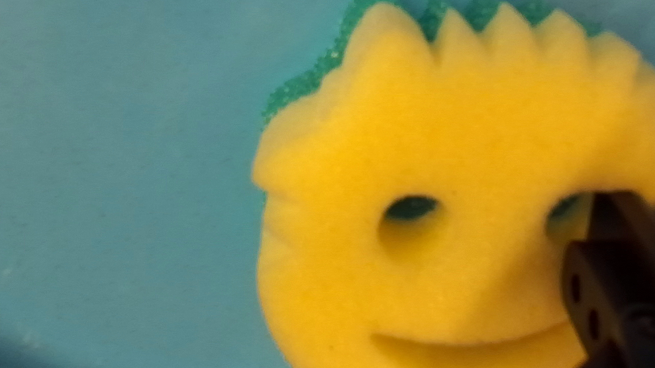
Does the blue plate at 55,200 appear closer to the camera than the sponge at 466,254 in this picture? no
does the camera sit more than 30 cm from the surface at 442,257 no
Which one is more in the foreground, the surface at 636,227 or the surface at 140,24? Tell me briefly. It's the surface at 636,227.
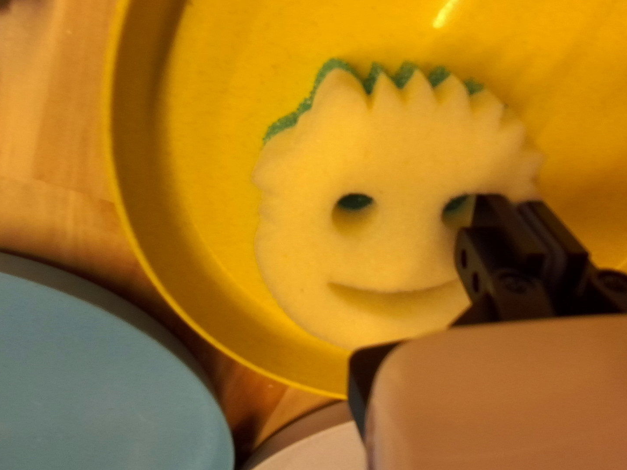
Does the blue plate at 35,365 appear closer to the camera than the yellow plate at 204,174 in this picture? no
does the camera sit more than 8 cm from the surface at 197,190 yes
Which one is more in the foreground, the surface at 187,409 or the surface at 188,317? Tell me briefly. It's the surface at 188,317.
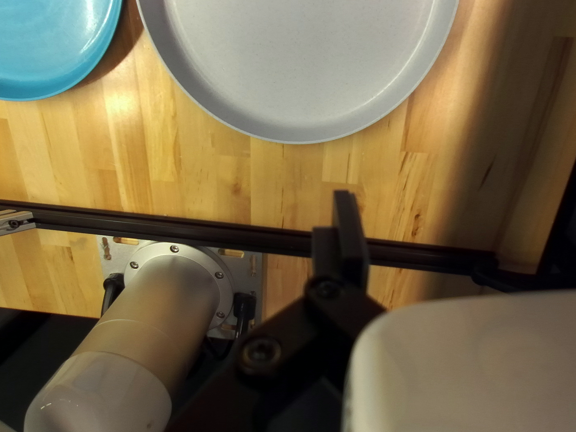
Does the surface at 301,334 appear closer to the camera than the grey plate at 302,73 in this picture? yes
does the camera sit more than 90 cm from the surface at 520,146 no
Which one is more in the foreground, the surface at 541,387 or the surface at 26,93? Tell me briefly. It's the surface at 541,387.
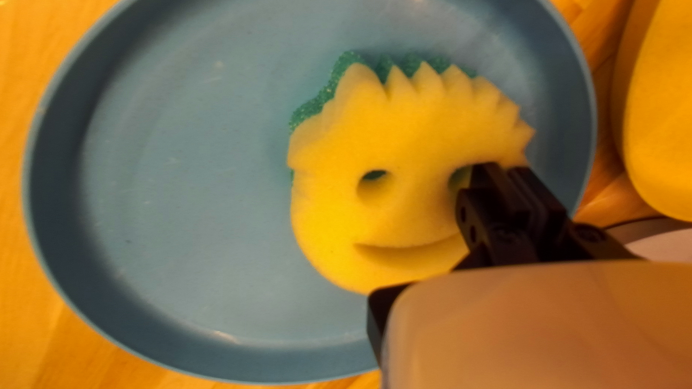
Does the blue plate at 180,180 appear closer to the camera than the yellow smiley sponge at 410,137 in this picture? no
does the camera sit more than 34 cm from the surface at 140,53 no
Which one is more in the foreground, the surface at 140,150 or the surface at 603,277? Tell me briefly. It's the surface at 603,277.
